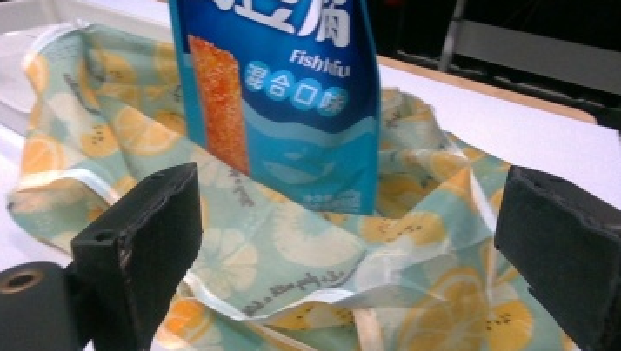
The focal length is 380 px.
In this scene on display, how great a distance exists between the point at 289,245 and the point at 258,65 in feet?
0.30

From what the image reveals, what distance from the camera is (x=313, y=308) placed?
0.14 meters

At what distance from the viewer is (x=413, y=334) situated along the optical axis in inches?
5.23

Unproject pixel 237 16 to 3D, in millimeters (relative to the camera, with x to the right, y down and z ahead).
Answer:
(-38, -82, 194)

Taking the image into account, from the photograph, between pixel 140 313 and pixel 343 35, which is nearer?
pixel 140 313

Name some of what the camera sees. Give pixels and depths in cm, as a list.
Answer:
- pouch (279, 82): 18.7 cm

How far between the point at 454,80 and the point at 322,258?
42.6cm

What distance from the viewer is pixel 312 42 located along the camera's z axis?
180mm

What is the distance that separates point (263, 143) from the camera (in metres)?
0.21

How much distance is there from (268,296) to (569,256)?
0.12m

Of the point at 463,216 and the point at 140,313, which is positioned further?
the point at 463,216

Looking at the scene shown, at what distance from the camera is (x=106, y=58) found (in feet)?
0.80

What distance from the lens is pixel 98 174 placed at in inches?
7.13

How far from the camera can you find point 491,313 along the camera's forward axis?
16.1 cm

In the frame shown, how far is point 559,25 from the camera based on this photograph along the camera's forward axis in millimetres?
1421

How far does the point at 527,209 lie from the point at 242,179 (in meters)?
0.15

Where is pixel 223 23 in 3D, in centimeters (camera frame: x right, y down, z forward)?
(-4.7, -8.2, 20.2)

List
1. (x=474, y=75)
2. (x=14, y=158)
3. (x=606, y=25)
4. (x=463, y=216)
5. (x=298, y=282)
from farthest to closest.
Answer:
(x=474, y=75), (x=606, y=25), (x=14, y=158), (x=298, y=282), (x=463, y=216)
